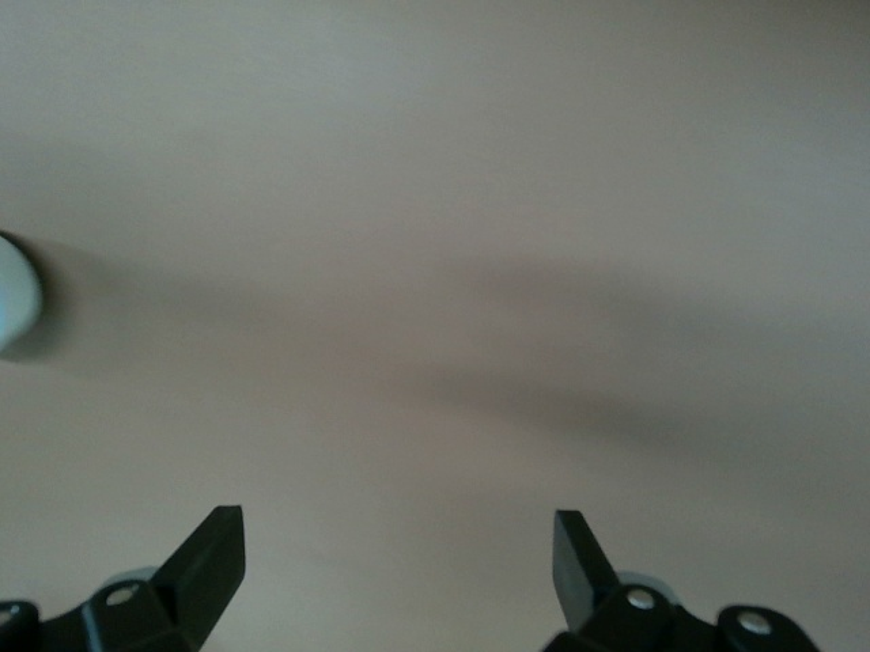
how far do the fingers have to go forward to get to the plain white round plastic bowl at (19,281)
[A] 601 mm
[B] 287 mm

B

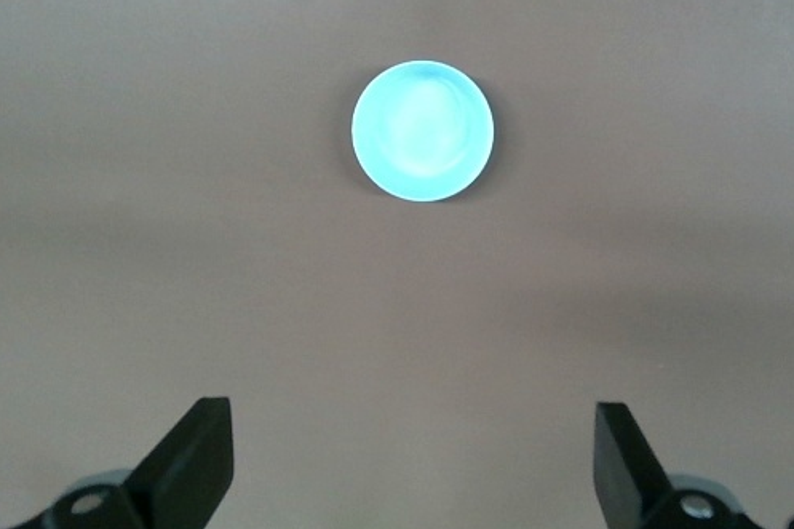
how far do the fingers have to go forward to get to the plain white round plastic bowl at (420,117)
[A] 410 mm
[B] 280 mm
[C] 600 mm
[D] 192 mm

A

